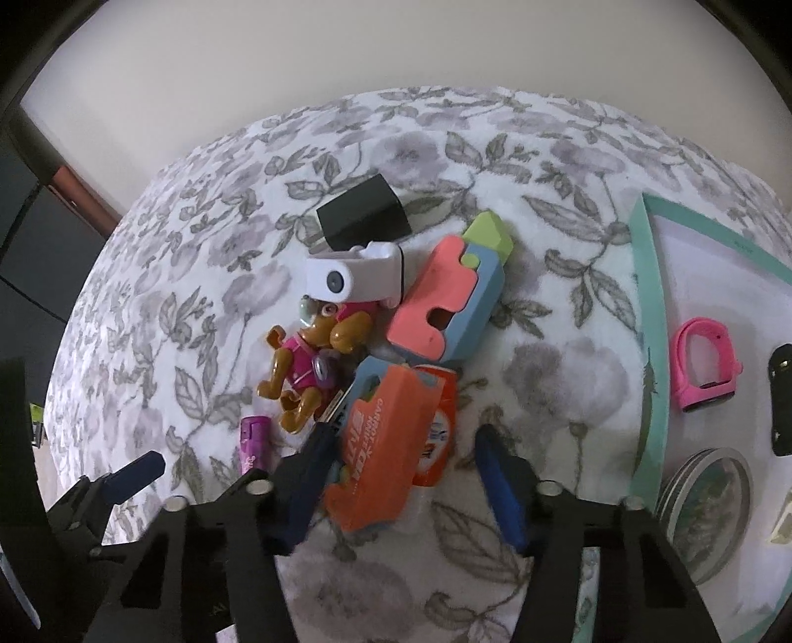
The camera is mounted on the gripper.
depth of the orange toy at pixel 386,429 Around 4 inches.
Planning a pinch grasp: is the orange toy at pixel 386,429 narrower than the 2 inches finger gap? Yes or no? yes
